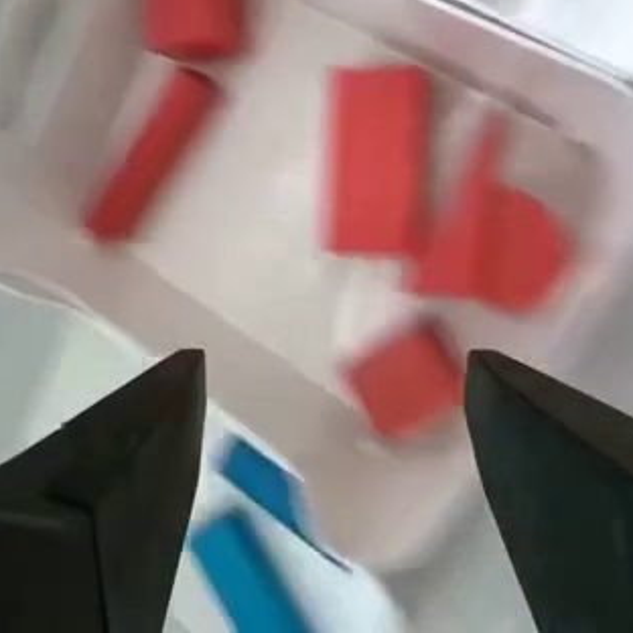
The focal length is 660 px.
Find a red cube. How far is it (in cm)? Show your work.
Location: (195, 7)
Edges: (145, 7), (246, 7)
Size in pixels = 246 − 145 = 101 px
Real size ≈ 3.7 cm
Depth = focal length × real size / size in pixels = 660 × 3.7 / 101 = 24.2 cm
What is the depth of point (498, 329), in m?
0.228
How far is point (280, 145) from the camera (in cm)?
25.5
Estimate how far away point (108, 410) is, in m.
0.083
